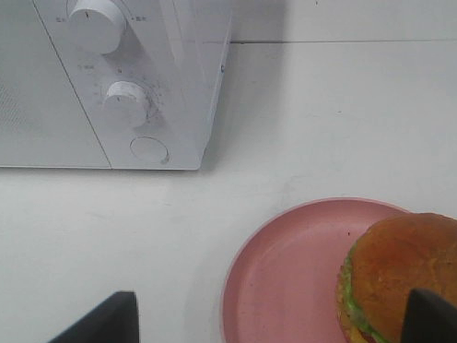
Would the can at pixel 211,310 remain out ahead of the end effector after it moves 90 mm forward?
=> I don't see the can anywhere in the frame.
Locate the burger with one point.
=> 426,277
